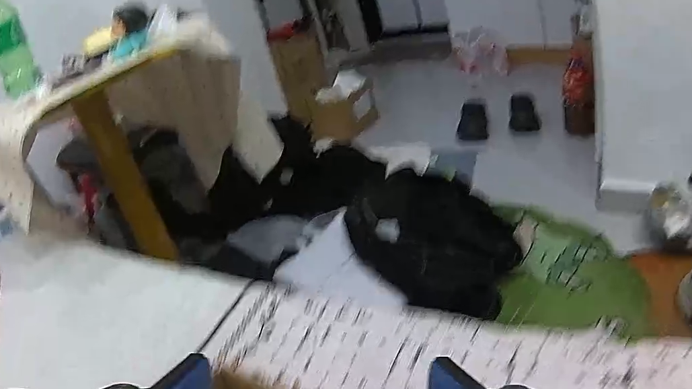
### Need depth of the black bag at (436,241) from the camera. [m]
~1.034 m

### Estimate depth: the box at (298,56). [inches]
~73.1 in

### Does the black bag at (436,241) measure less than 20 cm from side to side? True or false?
false

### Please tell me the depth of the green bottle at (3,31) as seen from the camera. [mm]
~730 mm

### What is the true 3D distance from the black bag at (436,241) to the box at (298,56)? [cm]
~114.2 cm

